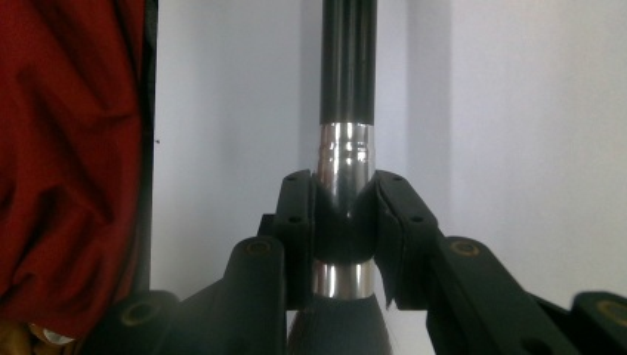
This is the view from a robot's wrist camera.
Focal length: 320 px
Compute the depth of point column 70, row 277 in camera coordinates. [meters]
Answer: 0.238 m.
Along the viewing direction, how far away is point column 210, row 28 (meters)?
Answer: 0.164 m from the camera.
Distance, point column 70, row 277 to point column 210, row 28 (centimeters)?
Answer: Looks like 21.1 cm.
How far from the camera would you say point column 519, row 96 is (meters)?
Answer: I'd estimate 0.148 m.
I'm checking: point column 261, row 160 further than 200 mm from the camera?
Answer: No.
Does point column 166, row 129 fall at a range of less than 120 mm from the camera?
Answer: No.
